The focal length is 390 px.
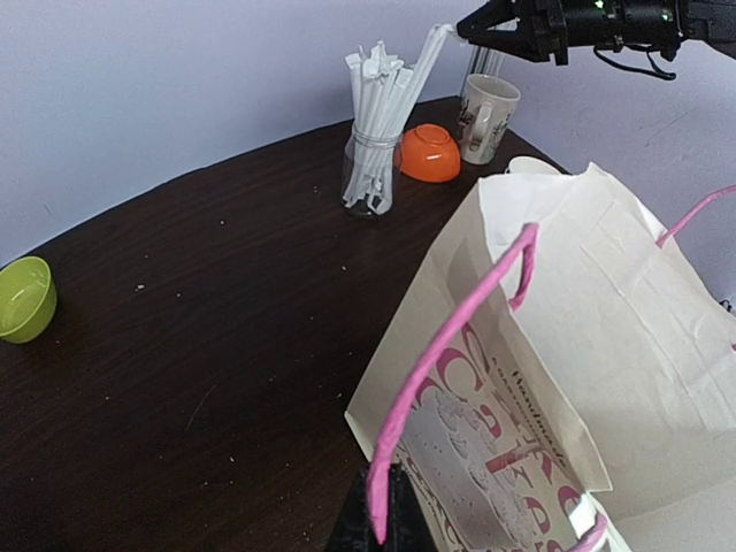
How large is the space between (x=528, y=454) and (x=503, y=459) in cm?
1.5

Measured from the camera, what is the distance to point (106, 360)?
34.3 cm

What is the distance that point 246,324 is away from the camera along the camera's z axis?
0.398m

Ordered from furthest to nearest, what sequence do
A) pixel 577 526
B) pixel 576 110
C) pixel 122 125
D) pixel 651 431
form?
pixel 576 110, pixel 122 125, pixel 651 431, pixel 577 526

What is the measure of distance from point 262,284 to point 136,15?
38.5cm

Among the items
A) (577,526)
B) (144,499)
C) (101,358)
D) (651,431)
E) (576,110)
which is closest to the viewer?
(577,526)

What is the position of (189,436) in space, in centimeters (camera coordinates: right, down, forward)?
(-17.9, 14.0, 31.7)

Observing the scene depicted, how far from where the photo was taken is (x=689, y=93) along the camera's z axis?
17.99 inches

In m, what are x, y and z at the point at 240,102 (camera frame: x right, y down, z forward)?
(-0.214, -0.286, 0.527)

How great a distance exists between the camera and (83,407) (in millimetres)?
307

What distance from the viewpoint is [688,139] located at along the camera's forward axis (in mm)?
497

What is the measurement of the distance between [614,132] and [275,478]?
78.3 cm

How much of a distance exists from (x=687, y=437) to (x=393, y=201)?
0.465 m

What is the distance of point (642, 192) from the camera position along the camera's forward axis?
2.029ft

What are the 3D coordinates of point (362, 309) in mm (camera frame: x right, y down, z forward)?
(-18, 25, 430)

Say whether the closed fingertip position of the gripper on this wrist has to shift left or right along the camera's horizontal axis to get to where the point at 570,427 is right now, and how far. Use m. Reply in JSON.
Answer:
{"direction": "right", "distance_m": 0.055}

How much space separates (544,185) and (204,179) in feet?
1.665

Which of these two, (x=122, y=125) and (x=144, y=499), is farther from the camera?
(x=122, y=125)

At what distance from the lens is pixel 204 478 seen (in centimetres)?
29.6

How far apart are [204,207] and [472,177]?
422 mm

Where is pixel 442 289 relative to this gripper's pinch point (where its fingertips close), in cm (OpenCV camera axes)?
(2.5, -5.2, 6.6)

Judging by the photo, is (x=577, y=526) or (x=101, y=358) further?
(x=101, y=358)

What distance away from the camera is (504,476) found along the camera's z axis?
127 mm

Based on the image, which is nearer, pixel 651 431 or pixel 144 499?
pixel 651 431

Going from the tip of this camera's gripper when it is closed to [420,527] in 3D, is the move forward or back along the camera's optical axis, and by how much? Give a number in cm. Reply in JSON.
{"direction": "back", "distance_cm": 2.9}

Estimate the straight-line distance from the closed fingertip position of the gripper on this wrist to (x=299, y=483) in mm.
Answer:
259

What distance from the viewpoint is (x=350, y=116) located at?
68.7 cm
